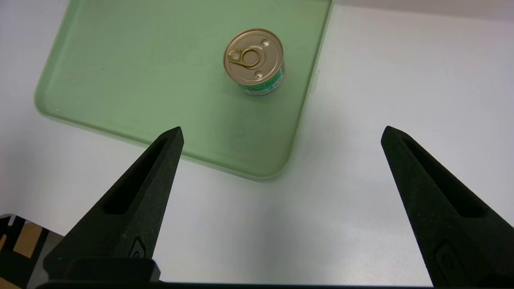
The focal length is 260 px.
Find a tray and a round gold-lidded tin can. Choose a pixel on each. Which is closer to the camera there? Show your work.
Tray: pixel (134, 81), depth ≈ 35.1 cm
Round gold-lidded tin can: pixel (254, 51), depth ≈ 28.3 cm
Depths: 28.3 < 35.1
Answer: round gold-lidded tin can
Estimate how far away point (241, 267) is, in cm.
28.1
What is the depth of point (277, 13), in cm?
32.4
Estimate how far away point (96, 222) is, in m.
0.07
